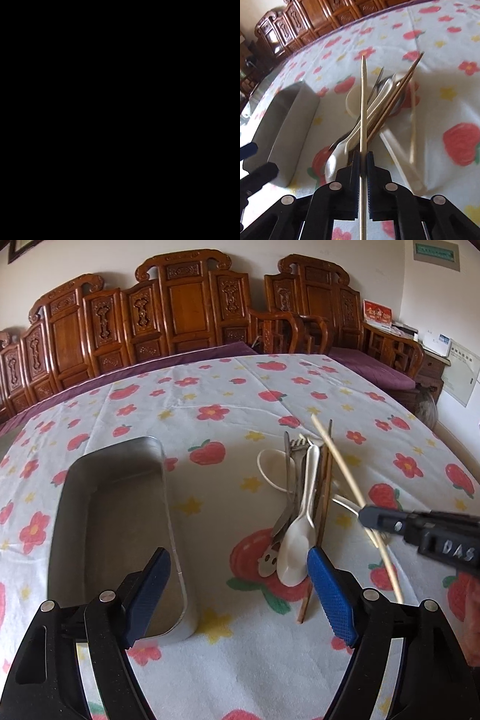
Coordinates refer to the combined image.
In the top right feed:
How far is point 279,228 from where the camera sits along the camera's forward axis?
0.05 m

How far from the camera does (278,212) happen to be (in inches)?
2.21

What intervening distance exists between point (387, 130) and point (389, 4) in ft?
3.90

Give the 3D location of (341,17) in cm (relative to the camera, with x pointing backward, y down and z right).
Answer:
(-110.3, -88.2, -15.9)

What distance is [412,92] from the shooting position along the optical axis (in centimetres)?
20.6

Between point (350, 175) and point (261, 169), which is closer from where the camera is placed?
point (350, 175)

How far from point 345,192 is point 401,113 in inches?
5.58

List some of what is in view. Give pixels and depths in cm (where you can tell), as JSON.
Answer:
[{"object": "tray", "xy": [289, 130], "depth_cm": 23.3}, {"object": "pale bamboo chopstick", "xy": [363, 105]}]

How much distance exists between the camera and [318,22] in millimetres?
1188

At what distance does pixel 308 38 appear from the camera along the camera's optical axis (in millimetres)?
1328

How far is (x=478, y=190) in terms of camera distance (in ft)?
0.32

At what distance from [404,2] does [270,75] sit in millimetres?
1111

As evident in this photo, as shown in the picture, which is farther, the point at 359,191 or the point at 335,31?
the point at 335,31

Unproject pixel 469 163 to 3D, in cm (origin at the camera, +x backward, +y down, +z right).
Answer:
(-11.8, 4.3, 10.7)

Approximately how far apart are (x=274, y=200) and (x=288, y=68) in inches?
25.48

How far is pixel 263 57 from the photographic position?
1668 millimetres

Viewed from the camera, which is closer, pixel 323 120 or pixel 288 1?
pixel 323 120

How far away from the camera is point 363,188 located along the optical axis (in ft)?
0.36
